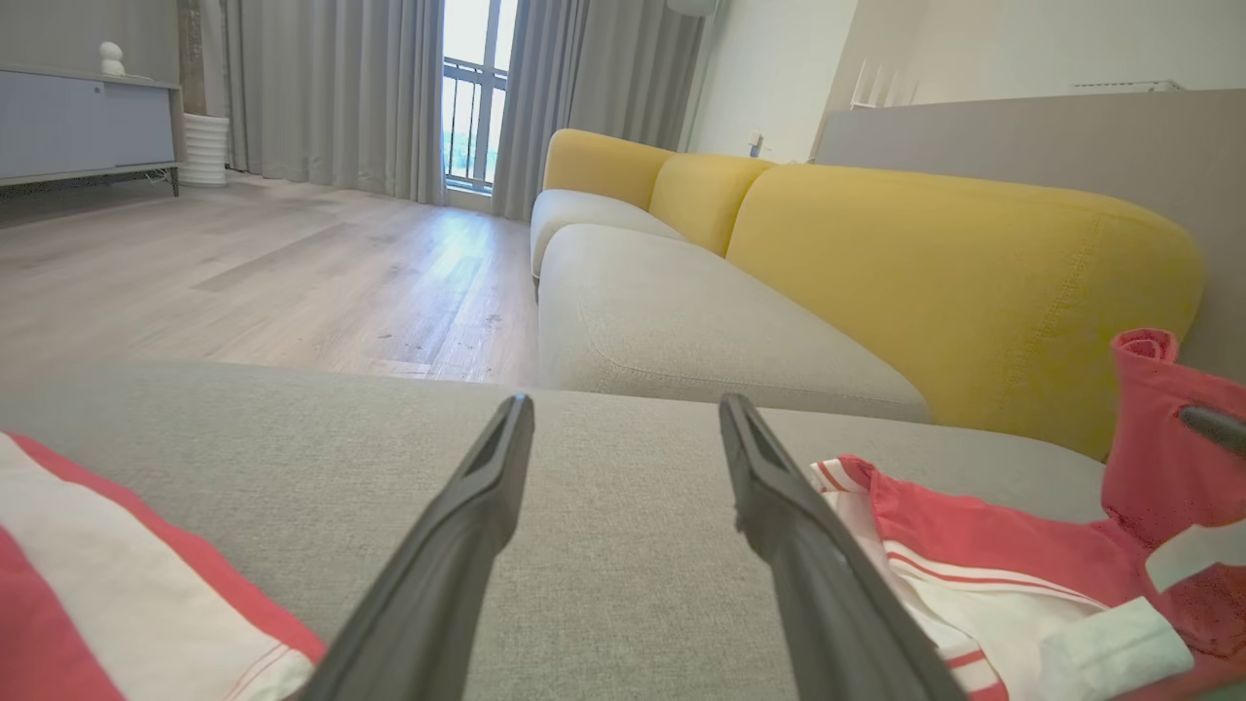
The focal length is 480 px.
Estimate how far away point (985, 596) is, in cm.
23.8
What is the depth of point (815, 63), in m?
1.806
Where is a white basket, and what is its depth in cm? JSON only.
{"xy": [201, 173], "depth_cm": 238.7}
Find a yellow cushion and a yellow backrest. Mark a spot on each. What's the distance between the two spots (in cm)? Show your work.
Yellow cushion: pixel (703, 181), depth ≈ 193.3 cm
Yellow backrest: pixel (984, 278), depth ≈ 71.2 cm
Offset across the image ≈ 67.3 cm
Depth offset = 193.3 − 71.2 = 122.1 cm
Total distance = √(offset across the image² + depth offset²) = √(67.3² + 122.1²) = 139.4 cm
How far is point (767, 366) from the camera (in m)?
0.656
